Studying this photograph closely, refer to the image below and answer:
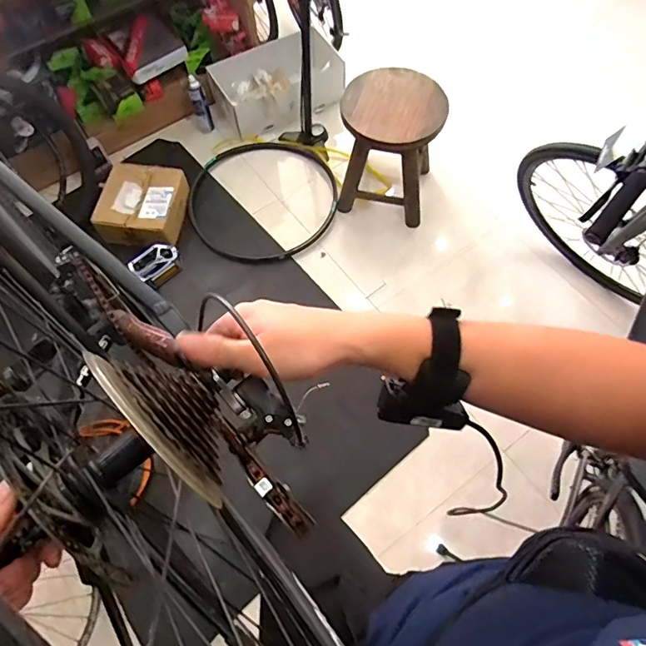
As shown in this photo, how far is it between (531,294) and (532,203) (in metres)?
0.364

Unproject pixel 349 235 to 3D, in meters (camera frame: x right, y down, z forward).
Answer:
(0.101, -0.337, 1.819)

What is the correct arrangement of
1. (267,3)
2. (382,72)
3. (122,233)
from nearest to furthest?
1. (382,72)
2. (122,233)
3. (267,3)

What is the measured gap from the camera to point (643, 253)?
4.451 ft

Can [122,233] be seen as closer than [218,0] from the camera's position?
Yes

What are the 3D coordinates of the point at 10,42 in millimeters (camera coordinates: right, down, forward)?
(-1179, -1060, 1785)

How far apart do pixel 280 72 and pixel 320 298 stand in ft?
3.666

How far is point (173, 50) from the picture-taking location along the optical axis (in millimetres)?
1981

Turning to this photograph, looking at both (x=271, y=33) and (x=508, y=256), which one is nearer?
(x=508, y=256)

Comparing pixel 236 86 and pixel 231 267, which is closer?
pixel 231 267

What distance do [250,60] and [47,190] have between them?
1.011m

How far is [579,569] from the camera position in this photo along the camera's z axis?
386mm

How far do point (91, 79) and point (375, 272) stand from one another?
1401 mm

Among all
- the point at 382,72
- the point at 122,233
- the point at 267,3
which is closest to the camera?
the point at 382,72

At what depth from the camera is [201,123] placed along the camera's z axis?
203.0cm

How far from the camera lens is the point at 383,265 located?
6.056 feet

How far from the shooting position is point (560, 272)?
173.6cm

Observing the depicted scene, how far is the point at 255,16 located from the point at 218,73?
28.9 centimetres

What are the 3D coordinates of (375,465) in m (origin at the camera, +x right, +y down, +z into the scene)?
(0.155, 0.425, 1.408)

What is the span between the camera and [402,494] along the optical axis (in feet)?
4.567

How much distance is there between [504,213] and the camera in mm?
1752

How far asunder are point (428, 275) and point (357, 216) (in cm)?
35.7

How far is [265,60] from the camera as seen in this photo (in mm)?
2061
